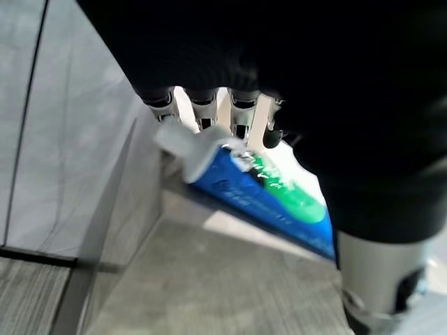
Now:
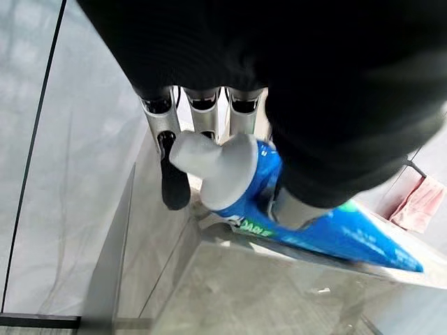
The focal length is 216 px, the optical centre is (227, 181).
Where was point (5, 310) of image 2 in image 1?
[8, 244]
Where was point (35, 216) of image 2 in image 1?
[34, 159]
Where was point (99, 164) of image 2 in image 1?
[99, 114]
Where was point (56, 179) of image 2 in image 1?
[54, 125]
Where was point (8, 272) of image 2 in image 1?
[9, 210]
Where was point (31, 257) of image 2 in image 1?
[31, 198]
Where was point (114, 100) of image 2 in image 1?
hidden
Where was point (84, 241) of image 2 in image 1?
[82, 190]
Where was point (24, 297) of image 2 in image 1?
[24, 235]
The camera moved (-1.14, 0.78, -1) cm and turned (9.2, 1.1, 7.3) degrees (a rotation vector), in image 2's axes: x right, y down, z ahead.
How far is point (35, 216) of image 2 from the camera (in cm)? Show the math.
Match in image 1: (34, 159)
Lens distortion: small
Without the rotation = (34, 159) rotated by (-9.2, -1.1, -7.3) degrees = (26, 219)
Disparity in x = 26 - 35 = -9 px, too small to triangulate
Estimated depth: about 51.9 cm
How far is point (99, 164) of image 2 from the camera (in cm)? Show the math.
Match in image 1: (99, 114)
Lens distortion: small
Without the rotation = (99, 114) rotated by (-9.2, -1.1, -7.3) degrees = (92, 166)
Disparity in x = 92 - 99 = -7 px, too small to triangulate
Estimated depth: about 52.5 cm
